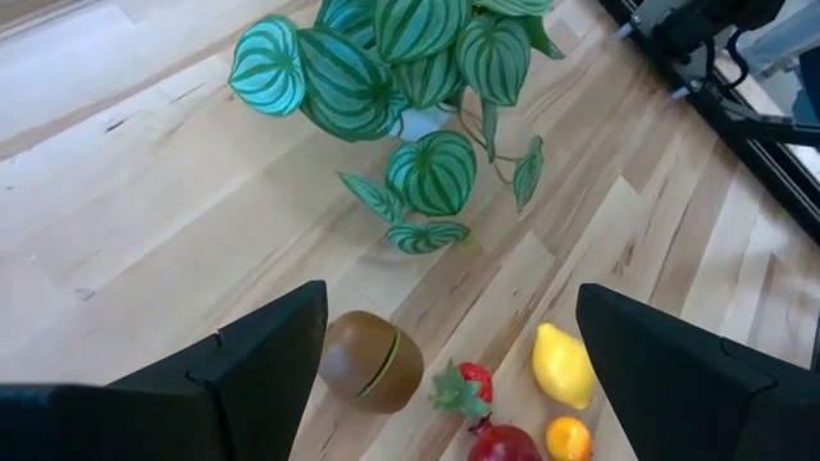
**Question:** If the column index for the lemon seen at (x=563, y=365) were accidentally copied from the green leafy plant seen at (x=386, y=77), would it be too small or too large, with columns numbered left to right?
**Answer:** too small

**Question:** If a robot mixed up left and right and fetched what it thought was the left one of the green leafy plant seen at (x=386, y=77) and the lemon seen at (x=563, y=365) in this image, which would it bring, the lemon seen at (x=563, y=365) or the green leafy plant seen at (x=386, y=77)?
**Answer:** the lemon

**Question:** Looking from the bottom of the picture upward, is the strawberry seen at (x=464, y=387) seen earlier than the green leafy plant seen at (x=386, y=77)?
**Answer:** yes

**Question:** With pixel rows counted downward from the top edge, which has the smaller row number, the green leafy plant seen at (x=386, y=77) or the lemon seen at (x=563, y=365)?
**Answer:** the green leafy plant

